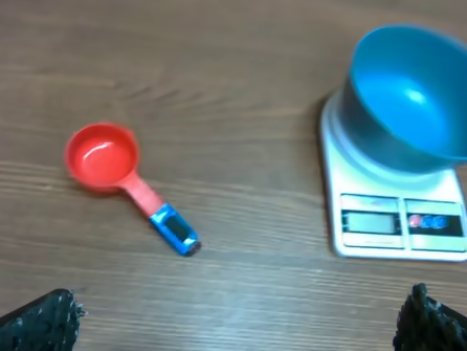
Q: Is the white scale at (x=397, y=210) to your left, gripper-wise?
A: Nope.
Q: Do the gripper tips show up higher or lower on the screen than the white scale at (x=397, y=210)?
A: The gripper tips are lower in the 2D image.
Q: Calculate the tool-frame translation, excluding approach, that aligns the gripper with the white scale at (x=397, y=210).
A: Shift 16.1 centimeters right and 10.4 centimeters down.
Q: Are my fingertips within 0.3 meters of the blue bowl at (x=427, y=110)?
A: Nope.
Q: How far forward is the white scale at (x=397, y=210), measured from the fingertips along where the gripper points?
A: 24.0 centimeters along the approach axis.
